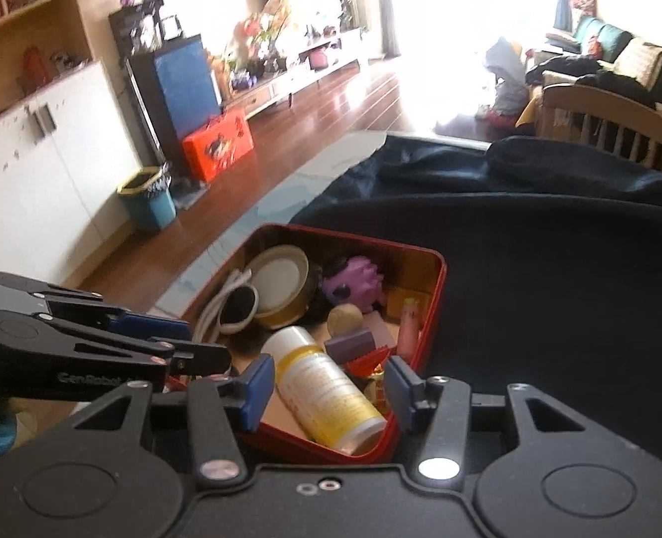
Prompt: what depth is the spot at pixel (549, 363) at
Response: Estimated at 26.8 cm.

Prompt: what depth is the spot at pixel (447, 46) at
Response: Estimated at 304.9 cm.

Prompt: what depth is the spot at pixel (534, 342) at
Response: Estimated at 28.5 cm.

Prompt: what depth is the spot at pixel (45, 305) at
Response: Estimated at 15.0 cm.

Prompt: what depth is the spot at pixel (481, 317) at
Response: Estimated at 31.4 cm.

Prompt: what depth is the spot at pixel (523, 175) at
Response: Estimated at 43.8 cm.

